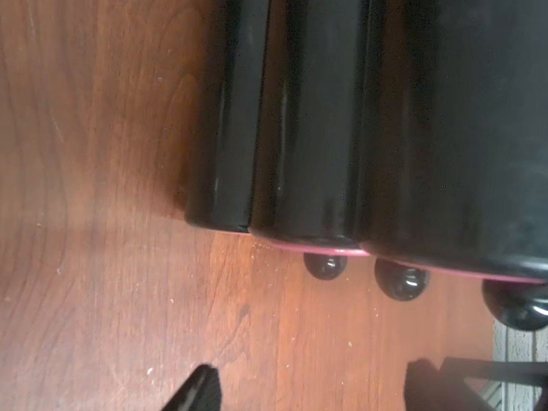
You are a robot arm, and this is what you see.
How much further away from here is the point at (62, 14) than the point at (525, 215), in cm? about 9.2 centimeters
What distance separates the point at (323, 377) from the point at (123, 180), in cm? about 21.7 centimeters
How far does the camera sit from the point at (123, 180), in cm? about 17.7 centimeters
Of the two, the point at (529, 99) and the point at (323, 377), which is closest to the camera? the point at (529, 99)
How far does the camera sit from the point at (472, 267), in cm? about 7.0 centimeters
